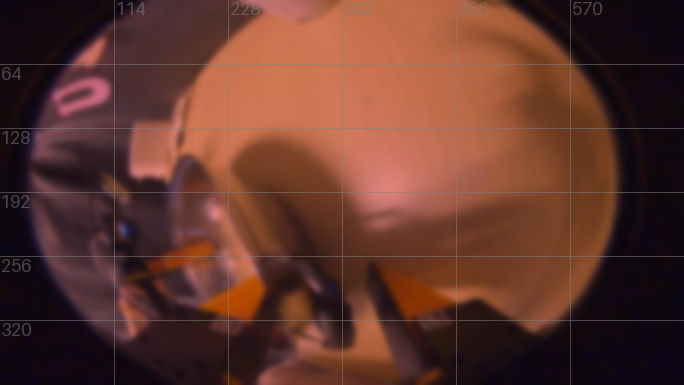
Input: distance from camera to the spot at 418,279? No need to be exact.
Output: 5 in
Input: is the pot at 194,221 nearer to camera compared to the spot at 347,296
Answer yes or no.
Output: No
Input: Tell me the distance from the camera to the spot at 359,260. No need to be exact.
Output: 6 in
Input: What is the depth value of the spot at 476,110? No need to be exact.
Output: 4 in
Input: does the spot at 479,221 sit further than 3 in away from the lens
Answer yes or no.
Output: Yes
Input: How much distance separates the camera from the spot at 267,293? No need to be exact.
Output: 3 in
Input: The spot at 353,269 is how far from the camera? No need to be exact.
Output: 6 in
